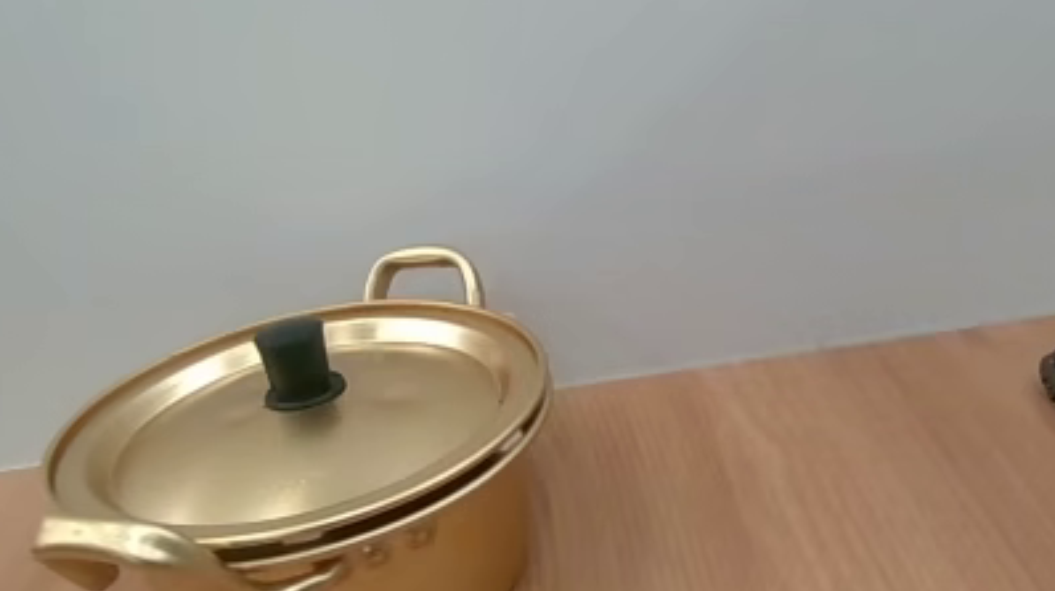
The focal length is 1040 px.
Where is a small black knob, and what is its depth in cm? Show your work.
Location: (306, 382)
Edges: (288, 322), (309, 407)
Span in pixels = √((309 - 288)² + (407 - 322)²) = 88 px
Physical span ≈ 2.9 cm
Distance from the camera = focal length · physical span / span in pixels = 1040 · 2.9 / 88 = 34.3 cm
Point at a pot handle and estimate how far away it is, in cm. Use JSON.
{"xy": [417, 258], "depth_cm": 42.9}
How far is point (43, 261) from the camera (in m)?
0.452
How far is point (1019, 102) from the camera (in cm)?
45.3
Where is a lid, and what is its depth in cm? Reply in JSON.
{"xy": [287, 430], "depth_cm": 33.0}
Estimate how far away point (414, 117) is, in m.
0.435
